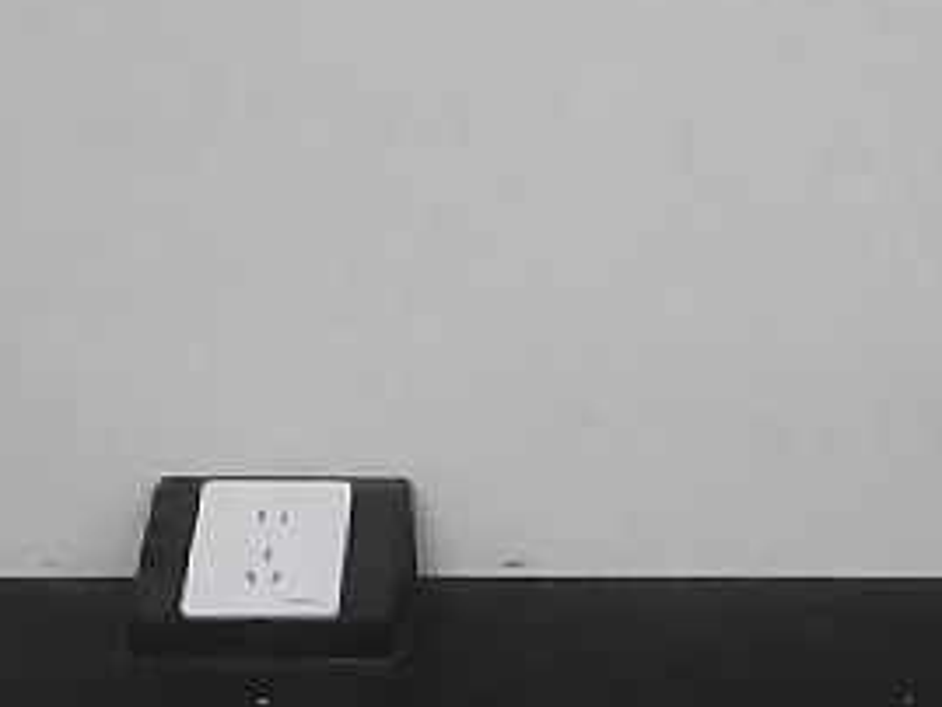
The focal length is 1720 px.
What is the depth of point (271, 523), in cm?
97.8
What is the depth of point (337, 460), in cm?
101.1
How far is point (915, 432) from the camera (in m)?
1.006
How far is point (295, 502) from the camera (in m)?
0.986
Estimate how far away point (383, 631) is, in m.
0.958
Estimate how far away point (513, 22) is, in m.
0.908
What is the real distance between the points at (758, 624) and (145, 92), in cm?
45.3
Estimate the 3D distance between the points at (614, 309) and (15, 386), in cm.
35.1
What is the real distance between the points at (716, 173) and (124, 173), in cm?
32.3
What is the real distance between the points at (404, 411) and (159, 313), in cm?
14.7
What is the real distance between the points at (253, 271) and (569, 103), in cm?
20.2
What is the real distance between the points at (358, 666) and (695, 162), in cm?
33.6
